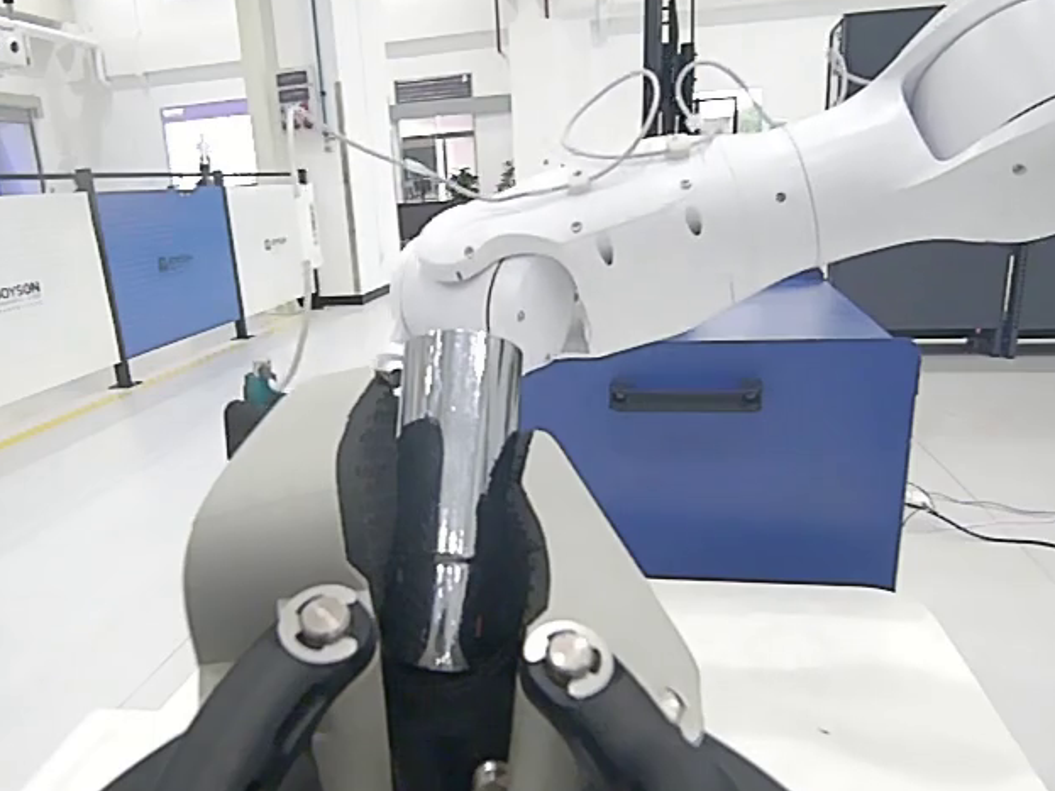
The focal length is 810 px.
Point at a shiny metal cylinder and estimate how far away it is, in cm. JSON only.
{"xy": [456, 376], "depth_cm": 12.6}
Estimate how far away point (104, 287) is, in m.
4.45
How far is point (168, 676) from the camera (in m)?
1.76
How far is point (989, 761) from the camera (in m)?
0.49
